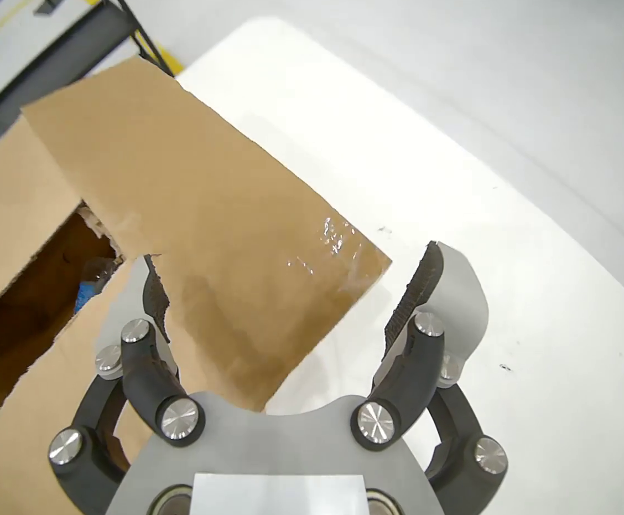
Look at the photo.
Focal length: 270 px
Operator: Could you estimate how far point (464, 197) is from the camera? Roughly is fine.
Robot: 0.30 m.
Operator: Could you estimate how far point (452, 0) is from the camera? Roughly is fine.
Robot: 1.13 m.
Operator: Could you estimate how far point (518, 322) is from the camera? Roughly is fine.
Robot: 0.27 m.
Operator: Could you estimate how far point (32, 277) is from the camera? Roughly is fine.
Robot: 0.25 m.
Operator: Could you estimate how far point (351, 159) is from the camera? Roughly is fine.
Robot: 0.33 m.
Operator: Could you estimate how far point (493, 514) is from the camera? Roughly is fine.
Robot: 0.25 m.
